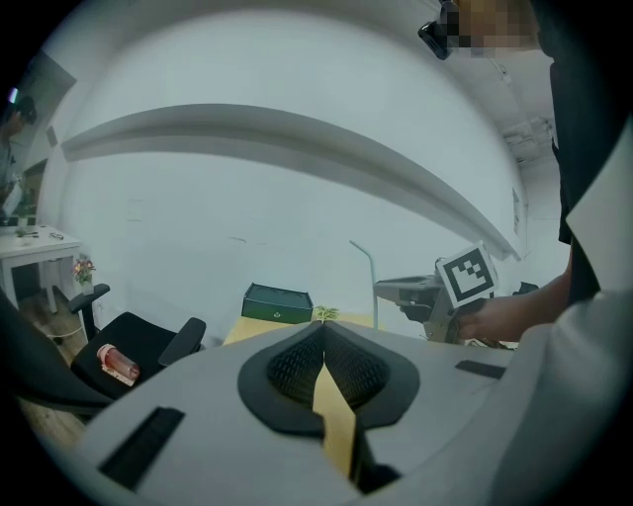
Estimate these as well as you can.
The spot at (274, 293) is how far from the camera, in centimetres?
about 57.0 centimetres
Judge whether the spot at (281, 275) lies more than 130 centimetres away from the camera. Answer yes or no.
no
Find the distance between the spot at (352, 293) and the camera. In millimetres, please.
about 705 millimetres
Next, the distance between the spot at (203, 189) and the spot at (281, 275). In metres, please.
about 0.511 metres
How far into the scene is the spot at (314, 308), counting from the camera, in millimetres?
about 552 millimetres
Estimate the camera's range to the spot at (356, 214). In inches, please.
about 26.7 inches
